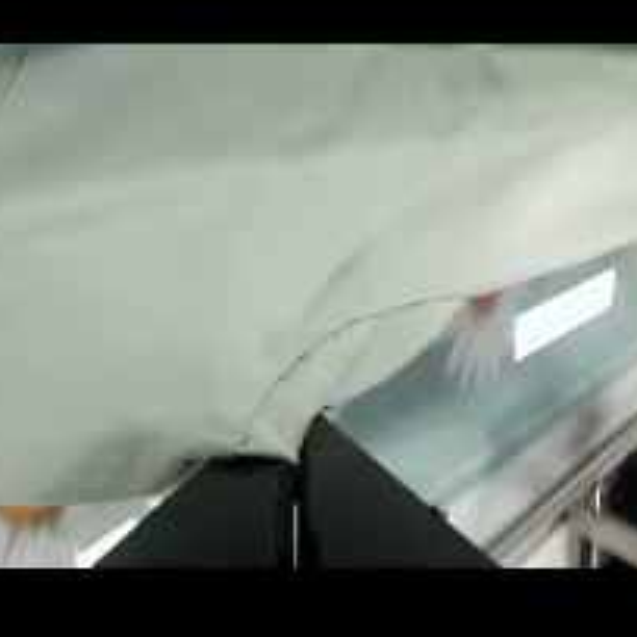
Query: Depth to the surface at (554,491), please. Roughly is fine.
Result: Its depth is about 58 cm.
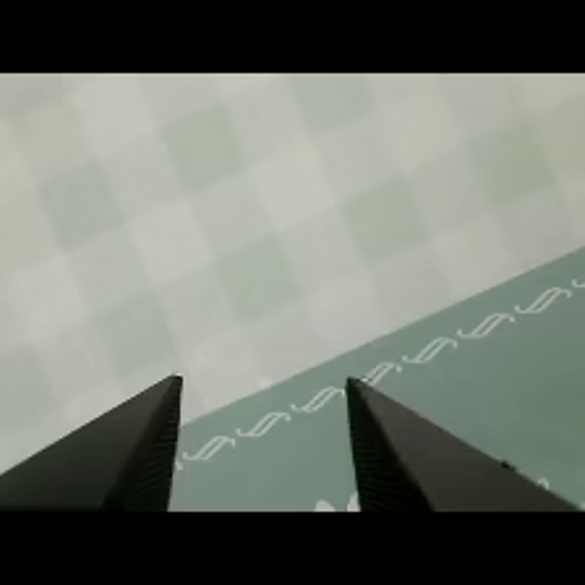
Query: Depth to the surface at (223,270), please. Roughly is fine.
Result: Its depth is about 35 cm.
